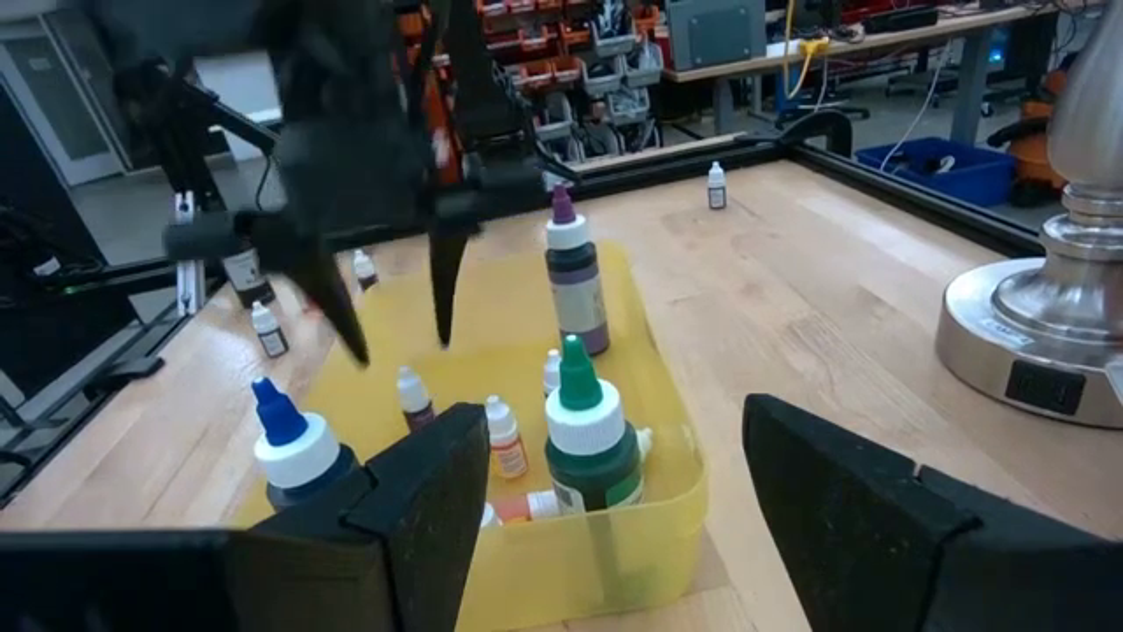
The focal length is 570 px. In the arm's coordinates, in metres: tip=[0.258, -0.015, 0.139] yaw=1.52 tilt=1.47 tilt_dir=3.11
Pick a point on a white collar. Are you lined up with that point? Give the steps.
White collar: pixel (590, 438)
Spot straight below the gripper: below the image
Error right in the image ≈ -0.011 m
Error up in the image ≈ 0.066 m
Image right, in the arm's axes = (cos(yaw), sin(yaw)) = (cos(1.52), sin(1.52)) = (0.051, 0.999)
Image up, in the arm's axes = (-sin(yaw), cos(yaw)) = (-0.999, 0.051)
Move = error right × image right + error up × image up = -0.011 × (0.051, 0.999) + 0.066 × (-0.999, 0.051) = (-0.066, -0.008) m
New position = tip + move = (0.258, -0.015) + (-0.066, -0.008) = (0.192, -0.023) m
Length of the move = √((-0.066)² + (-0.008)²) = 0.066 m
Lined up (within 0.02 m)? 0.066 ≥ 0.02, so no
